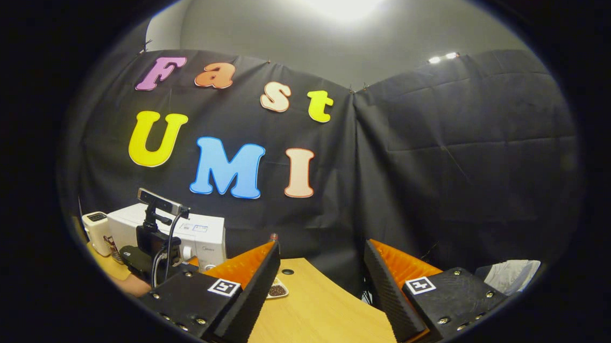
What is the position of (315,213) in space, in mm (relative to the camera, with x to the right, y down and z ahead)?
(54, 258, 908)

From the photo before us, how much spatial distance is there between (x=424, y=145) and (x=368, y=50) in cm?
160.9

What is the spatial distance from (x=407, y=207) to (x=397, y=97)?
2.453 ft

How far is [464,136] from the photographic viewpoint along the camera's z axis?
0.53 m

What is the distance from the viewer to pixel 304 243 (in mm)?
838

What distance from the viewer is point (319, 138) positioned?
1005mm

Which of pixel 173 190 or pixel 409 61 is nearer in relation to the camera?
pixel 173 190

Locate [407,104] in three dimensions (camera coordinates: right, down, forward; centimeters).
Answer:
(58.1, -44.7, 80.4)

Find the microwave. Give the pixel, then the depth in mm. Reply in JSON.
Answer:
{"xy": [200, 232], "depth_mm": 411}

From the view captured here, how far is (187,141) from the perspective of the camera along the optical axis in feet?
2.19

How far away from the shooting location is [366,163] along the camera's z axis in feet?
3.17

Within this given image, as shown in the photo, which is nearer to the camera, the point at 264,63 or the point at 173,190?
the point at 173,190

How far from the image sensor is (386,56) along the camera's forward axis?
1400 mm

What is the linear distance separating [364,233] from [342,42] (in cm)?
216.6

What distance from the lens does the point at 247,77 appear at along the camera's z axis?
0.84 meters

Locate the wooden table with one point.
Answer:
(319, 313)

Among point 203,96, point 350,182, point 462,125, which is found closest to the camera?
point 462,125

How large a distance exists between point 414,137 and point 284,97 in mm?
779

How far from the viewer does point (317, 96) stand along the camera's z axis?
3.428 ft
